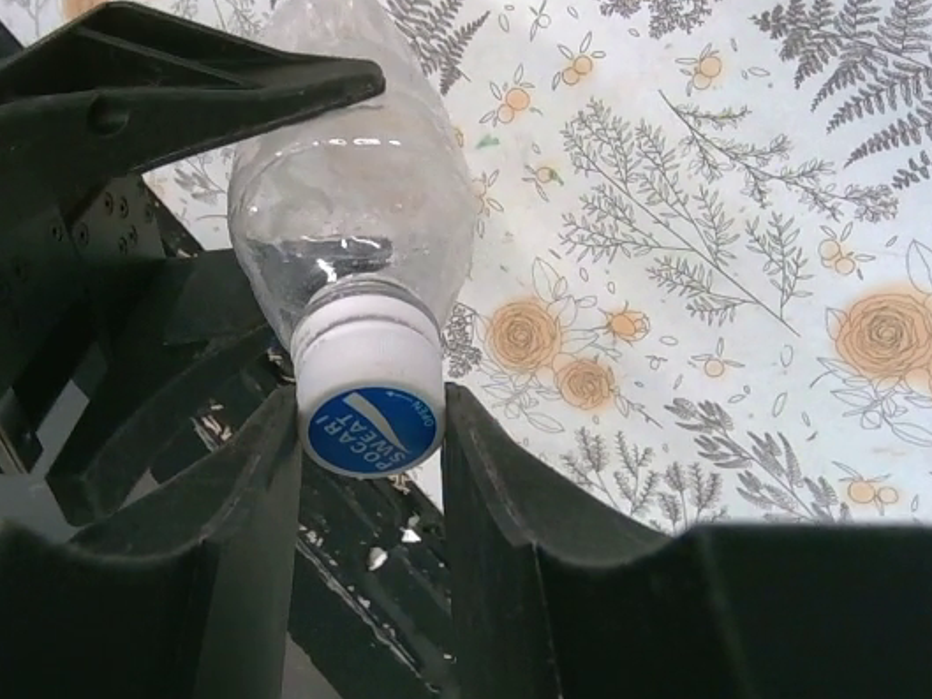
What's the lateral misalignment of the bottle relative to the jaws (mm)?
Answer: left: 7 millimeters
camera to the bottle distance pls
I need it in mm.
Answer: 165 millimeters
